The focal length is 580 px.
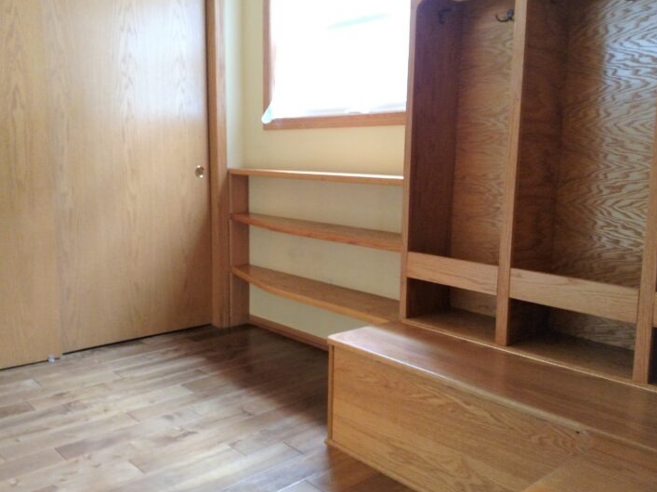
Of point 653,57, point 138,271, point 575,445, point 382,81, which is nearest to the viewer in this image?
point 575,445

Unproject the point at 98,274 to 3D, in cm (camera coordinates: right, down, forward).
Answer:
(-125, 15, 317)

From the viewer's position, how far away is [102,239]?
10.4ft

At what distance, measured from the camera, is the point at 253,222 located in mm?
3307

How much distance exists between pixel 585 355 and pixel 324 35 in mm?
2042

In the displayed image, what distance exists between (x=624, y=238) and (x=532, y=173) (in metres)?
0.36

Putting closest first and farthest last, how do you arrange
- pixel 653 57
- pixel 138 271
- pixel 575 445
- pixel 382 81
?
1. pixel 575 445
2. pixel 653 57
3. pixel 382 81
4. pixel 138 271

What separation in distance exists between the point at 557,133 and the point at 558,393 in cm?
91

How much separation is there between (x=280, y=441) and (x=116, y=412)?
2.44 ft

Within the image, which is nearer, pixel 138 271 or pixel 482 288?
pixel 482 288

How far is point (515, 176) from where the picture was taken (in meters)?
1.89

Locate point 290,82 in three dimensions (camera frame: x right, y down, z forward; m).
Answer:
(-0.21, -0.93, 3.27)

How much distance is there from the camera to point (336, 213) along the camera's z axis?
3.09 metres

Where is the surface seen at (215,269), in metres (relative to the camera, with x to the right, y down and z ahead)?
(-0.71, 0.15, 3.63)

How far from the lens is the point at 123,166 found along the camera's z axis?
3.20m

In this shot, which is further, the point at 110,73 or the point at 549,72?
the point at 110,73

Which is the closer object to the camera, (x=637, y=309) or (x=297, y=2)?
(x=637, y=309)

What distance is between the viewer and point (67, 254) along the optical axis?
3048 mm

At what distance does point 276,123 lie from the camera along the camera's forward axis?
336 cm

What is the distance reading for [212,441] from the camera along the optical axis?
2.18 m

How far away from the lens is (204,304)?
3.65 meters

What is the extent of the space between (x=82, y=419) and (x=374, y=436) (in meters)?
1.21

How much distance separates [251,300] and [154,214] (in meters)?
0.84
